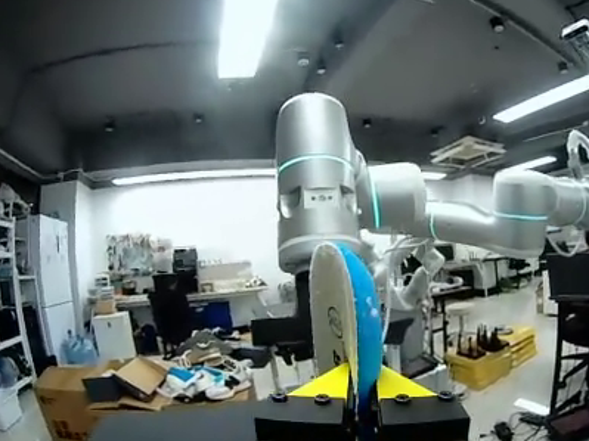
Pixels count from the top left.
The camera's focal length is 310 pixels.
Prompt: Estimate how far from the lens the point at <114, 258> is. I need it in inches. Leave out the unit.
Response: 177.6

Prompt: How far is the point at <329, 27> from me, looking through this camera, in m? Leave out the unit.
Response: 2.806

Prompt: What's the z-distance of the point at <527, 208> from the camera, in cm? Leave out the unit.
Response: 47.7

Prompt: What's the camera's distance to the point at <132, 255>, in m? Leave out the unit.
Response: 4.582

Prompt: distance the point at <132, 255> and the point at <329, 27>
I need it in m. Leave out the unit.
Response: 4.250

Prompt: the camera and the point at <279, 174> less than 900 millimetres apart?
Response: yes

